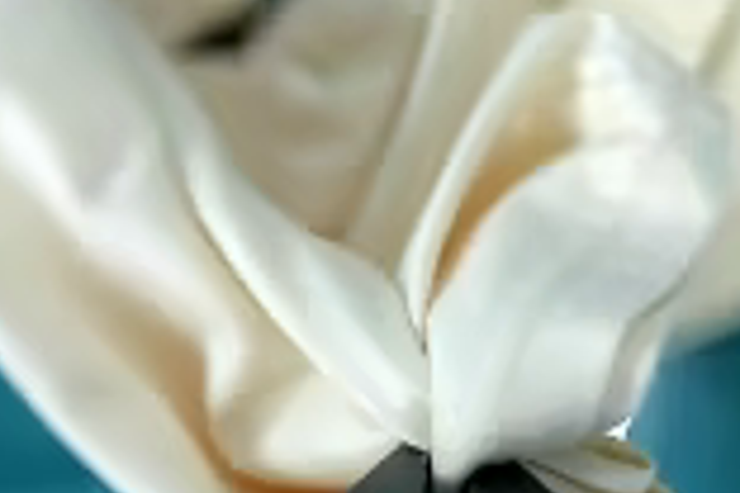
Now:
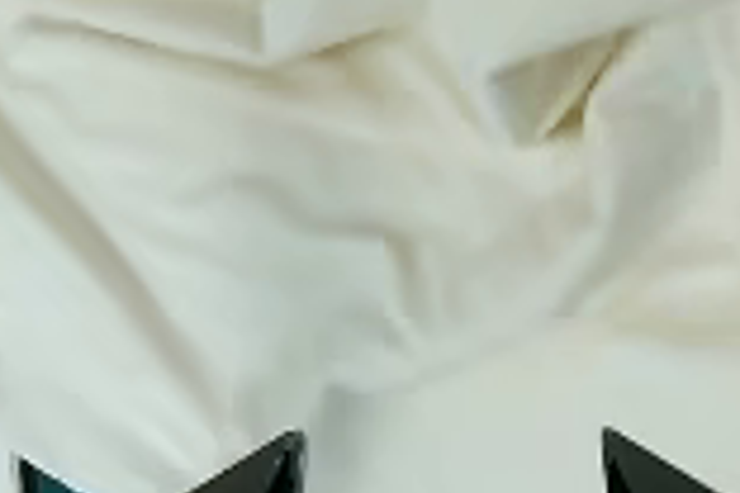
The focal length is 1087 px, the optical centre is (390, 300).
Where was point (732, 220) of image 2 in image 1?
out of view
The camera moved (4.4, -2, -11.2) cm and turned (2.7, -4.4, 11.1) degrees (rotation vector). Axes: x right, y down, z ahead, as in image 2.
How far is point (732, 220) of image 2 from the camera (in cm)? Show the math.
In image 1: out of view, so can't triangulate
Estimated depth: about 31.6 cm
